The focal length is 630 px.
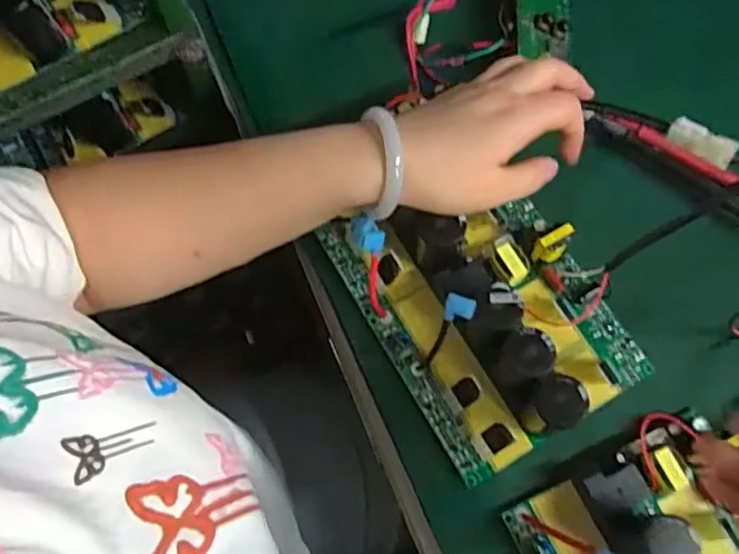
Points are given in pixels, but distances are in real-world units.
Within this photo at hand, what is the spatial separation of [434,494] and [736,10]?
44.0cm

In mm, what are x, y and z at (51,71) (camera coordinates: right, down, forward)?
(-220, -142, 440)

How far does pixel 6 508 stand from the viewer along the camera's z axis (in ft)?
0.714

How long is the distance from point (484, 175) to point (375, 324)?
0.402 ft

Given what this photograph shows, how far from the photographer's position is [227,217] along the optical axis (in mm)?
360

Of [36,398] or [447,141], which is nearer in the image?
[36,398]

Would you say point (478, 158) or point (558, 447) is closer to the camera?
point (478, 158)

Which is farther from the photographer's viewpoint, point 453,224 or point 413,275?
point 413,275

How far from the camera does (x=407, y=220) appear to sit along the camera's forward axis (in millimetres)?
401

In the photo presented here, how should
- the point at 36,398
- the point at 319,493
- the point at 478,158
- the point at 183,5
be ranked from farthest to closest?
1. the point at 319,493
2. the point at 183,5
3. the point at 478,158
4. the point at 36,398

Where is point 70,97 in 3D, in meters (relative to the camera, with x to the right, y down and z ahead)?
(-0.207, -0.125, 0.441)

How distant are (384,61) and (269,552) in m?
0.366

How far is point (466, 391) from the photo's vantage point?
1.207 ft

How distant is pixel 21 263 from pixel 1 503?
142mm

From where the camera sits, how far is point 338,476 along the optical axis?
528 mm

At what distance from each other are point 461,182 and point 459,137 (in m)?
0.025

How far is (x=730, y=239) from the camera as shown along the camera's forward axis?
41.3cm

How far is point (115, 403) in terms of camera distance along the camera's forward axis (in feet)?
0.883

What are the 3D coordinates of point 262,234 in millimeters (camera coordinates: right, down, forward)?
(-63, -25, 369)

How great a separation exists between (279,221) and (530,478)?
213 mm

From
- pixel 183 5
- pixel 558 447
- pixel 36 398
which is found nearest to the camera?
pixel 36 398

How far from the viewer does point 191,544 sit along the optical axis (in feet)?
0.868

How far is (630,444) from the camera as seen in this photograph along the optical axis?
0.370 metres
